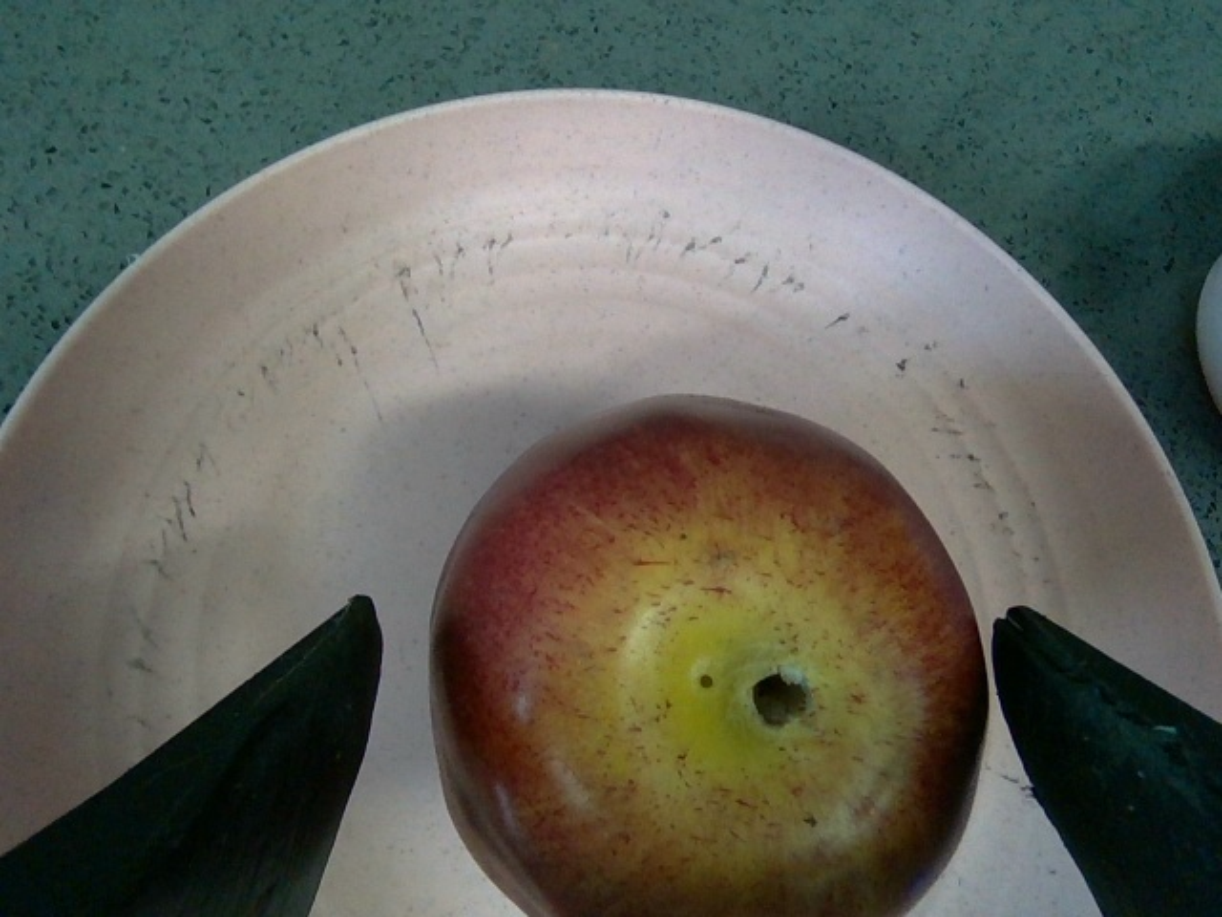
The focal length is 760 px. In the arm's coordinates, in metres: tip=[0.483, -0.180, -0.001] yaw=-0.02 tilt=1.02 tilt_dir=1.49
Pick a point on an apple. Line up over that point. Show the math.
Apple: pixel (711, 698)
Spot straight below the gripper: (675, 629)
Offset right in the image ≈ -0.001 m
Offset up in the image ≈ -0.012 m
Image right, in the arm's axes = (cos(yaw), sin(yaw)) = (cos(-0.02), sin(-0.02)) = (1.000, -0.020)
Image up, in the arm's axes = (-sin(yaw), cos(yaw)) = (0.020, 1.000)
Move = offset right × image right + offset up × image up = -0.001 × (1.000, -0.020) + (-0.012) × (0.020, 1.000) = (-0.001, -0.012) m
New position = tip + move = (0.483, -0.180) + (-0.001, -0.012) = (0.482, -0.192) m
Distance to move = √((-0.001)² + (-0.012)²) = 0.012 m
Lined up already (within 0.02 m)? 0.012 < 0.02, so yes
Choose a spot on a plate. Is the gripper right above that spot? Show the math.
Plate: pixel (264, 430)
Spot straight below the gripper: (675, 629)
Offset right in the image ≈ -0.076 m
Offset up in the image ≈ 0.051 m
Image right, in the arm's axes = (cos(yaw), sin(yaw)) = (cos(-0.02), sin(-0.02)) = (1.000, -0.020)
Image up, in the arm's axes = (-sin(yaw), cos(yaw)) = (0.020, 1.000)
Move = offset right × image right + offset up × image up = -0.076 × (1.000, -0.020) + 0.051 × (0.020, 1.000) = (-0.075, 0.053) m
New position = tip + move = (0.483, -0.180) + (-0.075, 0.053) = (0.408, -0.127) m
Distance to move = √((-0.075)² + 0.053²) = 0.092 m
Lined up (within 0.02 m)? 0.092 ≥ 0.02, so no
